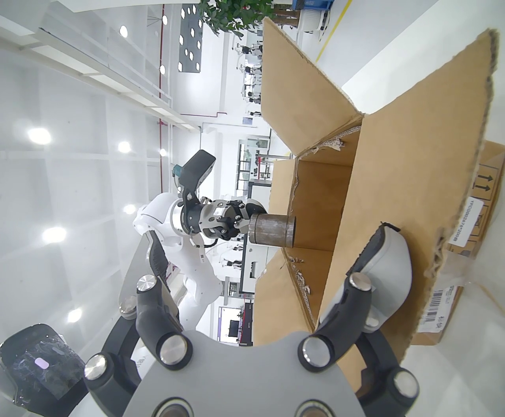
* **depth order the box near (x=402, y=165) vs the cylinder - farther:** The cylinder.
* **width of the cylinder:** 2.0 in.
* **longest side of the cylinder:** 2.8 in.
* **est. distance the cylinder near (x=267, y=229) to the box near (x=402, y=165):** 8.5 in.
